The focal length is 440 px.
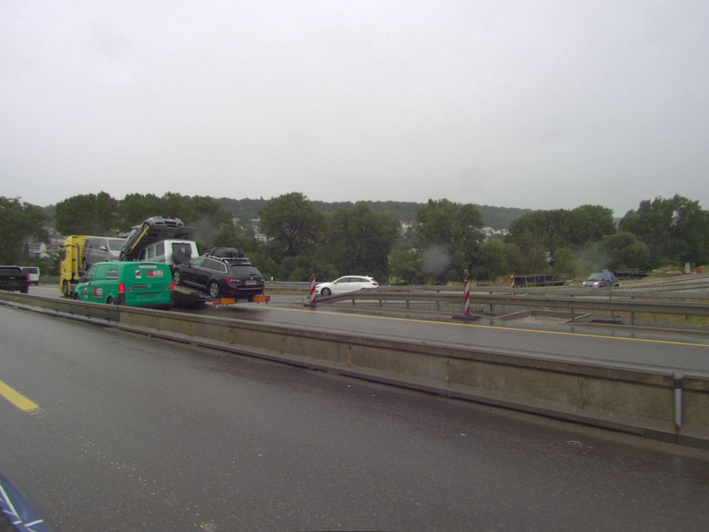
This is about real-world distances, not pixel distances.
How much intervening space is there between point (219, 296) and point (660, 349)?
13993 mm

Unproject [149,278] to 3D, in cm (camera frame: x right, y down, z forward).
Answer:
(-652, 38, 1392)

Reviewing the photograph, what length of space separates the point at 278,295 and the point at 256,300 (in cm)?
105

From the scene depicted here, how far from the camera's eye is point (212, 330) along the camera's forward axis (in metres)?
8.65

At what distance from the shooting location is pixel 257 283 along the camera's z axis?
15675 millimetres

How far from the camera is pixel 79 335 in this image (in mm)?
10655

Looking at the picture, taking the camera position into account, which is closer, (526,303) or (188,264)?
(526,303)

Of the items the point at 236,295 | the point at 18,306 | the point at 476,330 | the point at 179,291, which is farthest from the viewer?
the point at 18,306

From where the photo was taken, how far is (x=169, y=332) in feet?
31.8

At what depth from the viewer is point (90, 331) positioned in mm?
11297

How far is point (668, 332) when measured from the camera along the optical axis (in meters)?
10.6

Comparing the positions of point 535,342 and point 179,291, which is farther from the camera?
point 179,291

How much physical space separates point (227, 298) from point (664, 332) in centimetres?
1286

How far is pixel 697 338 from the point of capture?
997 centimetres

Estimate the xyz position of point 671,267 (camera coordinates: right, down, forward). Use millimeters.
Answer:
(50504, 330, 71158)

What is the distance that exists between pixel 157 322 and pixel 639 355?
11975 millimetres

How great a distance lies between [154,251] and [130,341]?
10299mm

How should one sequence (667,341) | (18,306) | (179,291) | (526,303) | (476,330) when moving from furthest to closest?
(18,306) > (179,291) > (526,303) > (476,330) > (667,341)

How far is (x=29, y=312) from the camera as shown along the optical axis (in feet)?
54.9

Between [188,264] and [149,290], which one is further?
[188,264]

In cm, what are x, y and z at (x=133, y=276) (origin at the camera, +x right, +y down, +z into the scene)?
(-686, 32, 1361)

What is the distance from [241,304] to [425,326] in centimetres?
697

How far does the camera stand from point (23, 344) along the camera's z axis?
30.5 ft
